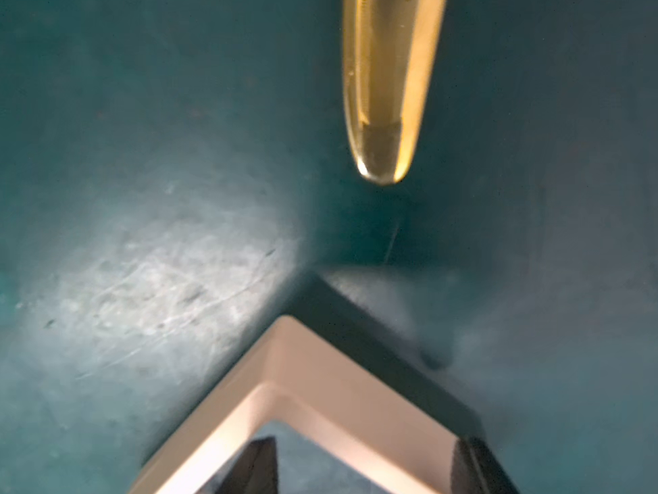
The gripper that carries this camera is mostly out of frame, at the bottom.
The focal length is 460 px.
**Question:** After a 40mm push forward along its pointing axis, is the end effector still shy of the gold-coloured utensil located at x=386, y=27?
**Answer:** no

**Question:** i need the depth for the peach-pink box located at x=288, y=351
**Answer:** 95mm

**Question:** How far is the peach-pink box displaced vertically from the end effector's aim, in the end effector frame?
**Answer:** up by 22mm

